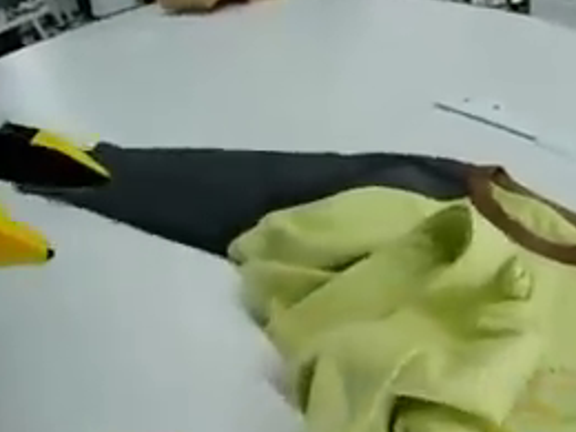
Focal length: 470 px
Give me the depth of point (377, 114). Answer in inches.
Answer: 18.8 in
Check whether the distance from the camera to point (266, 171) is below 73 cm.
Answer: Yes
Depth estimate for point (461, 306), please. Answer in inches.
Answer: 7.7 in
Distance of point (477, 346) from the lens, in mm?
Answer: 169 mm
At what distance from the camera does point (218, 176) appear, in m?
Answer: 0.397 m
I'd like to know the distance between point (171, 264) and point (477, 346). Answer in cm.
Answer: 19.5 cm
